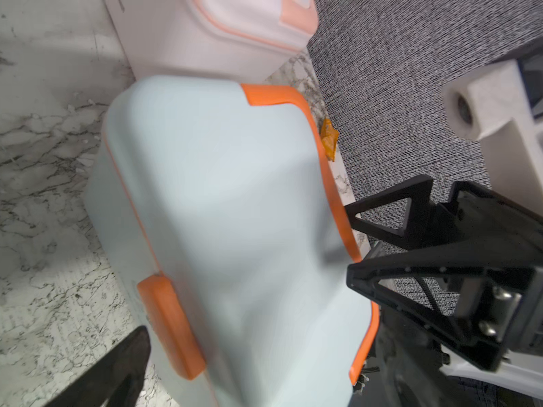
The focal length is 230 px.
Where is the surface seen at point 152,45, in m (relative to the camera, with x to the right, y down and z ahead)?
(-0.106, -0.132, 0.199)

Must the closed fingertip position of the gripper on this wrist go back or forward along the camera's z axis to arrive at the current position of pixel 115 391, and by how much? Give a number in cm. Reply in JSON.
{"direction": "back", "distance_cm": 2.4}

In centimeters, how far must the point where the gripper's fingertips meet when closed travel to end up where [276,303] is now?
2.3

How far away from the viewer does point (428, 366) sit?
73mm

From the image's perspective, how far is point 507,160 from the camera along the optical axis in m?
0.137

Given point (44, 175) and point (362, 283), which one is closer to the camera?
point (362, 283)

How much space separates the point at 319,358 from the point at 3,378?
0.204 metres

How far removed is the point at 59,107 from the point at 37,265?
124 mm

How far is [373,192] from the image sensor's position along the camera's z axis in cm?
64.5

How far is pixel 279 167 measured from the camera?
0.141 meters

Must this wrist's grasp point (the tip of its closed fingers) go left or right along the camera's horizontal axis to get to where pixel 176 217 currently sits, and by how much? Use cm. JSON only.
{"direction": "left", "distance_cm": 3.4}

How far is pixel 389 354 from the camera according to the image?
8.6 centimetres

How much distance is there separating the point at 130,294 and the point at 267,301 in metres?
0.129

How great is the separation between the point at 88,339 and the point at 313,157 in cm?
22.1

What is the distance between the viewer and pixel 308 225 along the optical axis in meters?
0.149

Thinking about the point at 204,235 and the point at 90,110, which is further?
the point at 90,110

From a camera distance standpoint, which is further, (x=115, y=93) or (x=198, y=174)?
(x=115, y=93)

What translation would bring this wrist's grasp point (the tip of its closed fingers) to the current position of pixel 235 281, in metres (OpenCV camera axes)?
(-0.011, -0.019, 0.007)

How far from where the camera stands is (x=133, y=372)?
0.256 feet

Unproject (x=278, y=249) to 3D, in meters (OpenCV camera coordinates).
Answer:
(0.004, 0.024, 0.125)

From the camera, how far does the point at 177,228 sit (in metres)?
0.092

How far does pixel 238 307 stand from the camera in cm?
10.0

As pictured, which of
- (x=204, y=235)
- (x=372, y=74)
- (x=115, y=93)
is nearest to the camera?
(x=204, y=235)

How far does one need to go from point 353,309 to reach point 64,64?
313 millimetres

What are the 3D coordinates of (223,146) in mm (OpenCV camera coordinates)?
(-24, -27, 113)

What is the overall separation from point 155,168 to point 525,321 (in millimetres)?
175

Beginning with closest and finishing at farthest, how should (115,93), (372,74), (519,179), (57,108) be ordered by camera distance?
(519,179) < (57,108) < (115,93) < (372,74)
